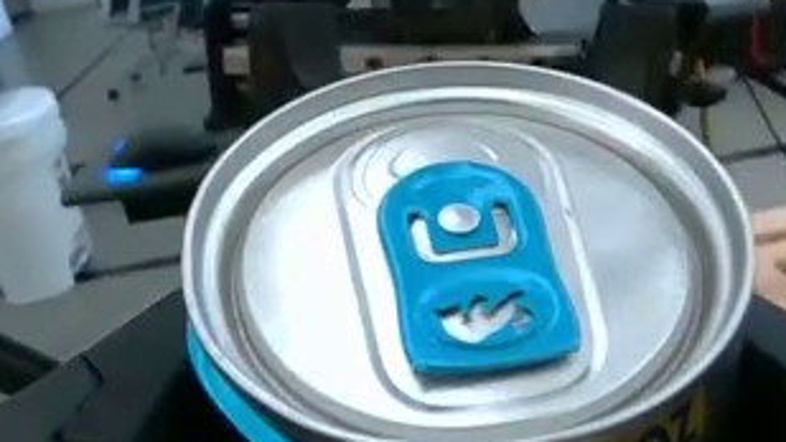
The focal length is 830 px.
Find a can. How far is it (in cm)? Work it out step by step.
Position in the image: (469, 240)
Endpoints: (192, 328), (738, 328)
Span in pixels = 738 − 192 = 546 px
Actual span ≈ 4.6 cm
Distance from the camera = focal length × actual span ÷ span in pixels = 830 × 4.6 ÷ 546 = 7.0 cm
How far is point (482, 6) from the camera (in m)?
0.304
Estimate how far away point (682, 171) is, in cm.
8.1
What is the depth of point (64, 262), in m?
2.608
